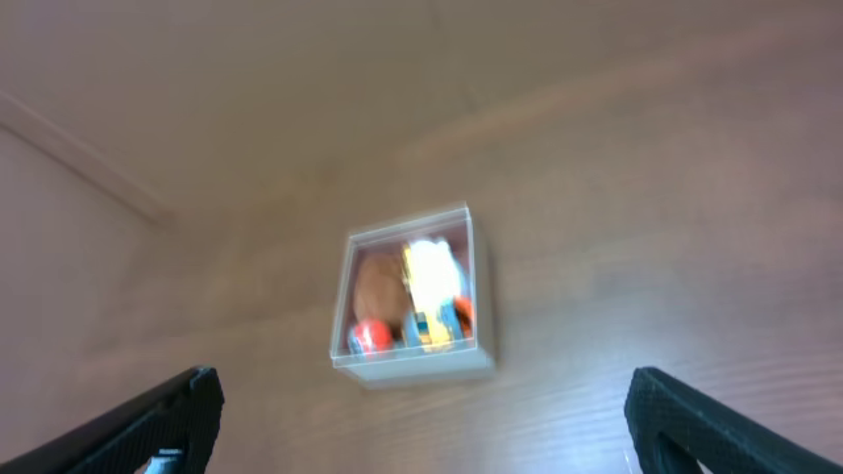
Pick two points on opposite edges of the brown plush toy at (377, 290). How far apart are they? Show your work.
True span ≈ 6.8 cm
Opposite edges: (356, 290), (405, 290)
Apparent span = 405 - 356 = 49 px
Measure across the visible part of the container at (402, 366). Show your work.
True span ≈ 22.5 cm
Opposite edges: (399, 221), (416, 382)
Apparent span = sqrt((416 - 399)^2 + (382 - 221)^2) = 162 px
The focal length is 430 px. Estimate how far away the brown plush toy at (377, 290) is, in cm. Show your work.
Distance = focal length * true span / apparent span = 430 * 6.8 / 49 = 59.7 cm
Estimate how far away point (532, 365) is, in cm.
52.3
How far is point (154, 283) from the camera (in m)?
0.972
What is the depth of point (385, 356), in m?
0.525
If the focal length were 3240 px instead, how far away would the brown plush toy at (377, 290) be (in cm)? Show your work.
Distance = focal length * true span / apparent span = 3240 * 6.8 / 49 = 449.6 cm
